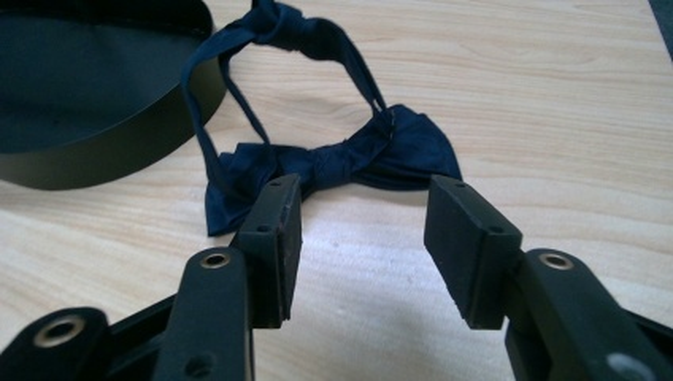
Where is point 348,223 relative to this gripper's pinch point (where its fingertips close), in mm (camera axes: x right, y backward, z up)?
(-3, -41, -8)

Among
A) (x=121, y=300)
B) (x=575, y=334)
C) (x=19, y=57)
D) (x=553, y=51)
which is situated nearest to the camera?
(x=575, y=334)

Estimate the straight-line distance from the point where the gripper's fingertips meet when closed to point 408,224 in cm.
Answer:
4.6

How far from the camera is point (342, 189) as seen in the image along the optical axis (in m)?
0.164

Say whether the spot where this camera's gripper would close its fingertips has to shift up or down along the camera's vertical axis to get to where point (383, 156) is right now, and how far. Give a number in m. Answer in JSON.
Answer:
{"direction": "up", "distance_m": 0.021}

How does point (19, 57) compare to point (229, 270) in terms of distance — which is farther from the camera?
point (19, 57)

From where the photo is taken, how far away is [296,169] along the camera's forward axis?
0.503 feet

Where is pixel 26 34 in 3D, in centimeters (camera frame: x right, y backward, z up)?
(-24.3, -26.9, 12.2)

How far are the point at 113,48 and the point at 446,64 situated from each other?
23.3 cm

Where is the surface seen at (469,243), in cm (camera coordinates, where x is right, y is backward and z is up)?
(3.0, -7.8, -1.2)

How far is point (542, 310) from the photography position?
0.196 ft

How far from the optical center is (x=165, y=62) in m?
0.232

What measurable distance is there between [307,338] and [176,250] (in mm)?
71

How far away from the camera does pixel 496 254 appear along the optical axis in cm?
7.3

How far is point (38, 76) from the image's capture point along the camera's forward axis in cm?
23.5

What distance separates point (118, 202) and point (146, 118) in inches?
1.75

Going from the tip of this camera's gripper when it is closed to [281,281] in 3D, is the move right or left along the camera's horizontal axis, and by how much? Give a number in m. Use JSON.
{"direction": "left", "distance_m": 0.021}

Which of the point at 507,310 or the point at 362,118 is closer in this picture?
the point at 507,310

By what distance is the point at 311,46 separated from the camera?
0.452ft

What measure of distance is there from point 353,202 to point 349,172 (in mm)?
14

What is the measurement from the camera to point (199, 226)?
0.521 feet

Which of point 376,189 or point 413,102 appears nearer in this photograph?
point 376,189

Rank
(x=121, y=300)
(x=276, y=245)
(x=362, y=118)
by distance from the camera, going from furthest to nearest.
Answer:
(x=362, y=118), (x=121, y=300), (x=276, y=245)

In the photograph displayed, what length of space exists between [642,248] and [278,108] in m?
0.182

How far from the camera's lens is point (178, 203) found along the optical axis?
167mm

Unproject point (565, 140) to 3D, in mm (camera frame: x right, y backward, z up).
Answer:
(115, -171, 25)

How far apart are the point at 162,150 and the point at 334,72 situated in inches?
4.32
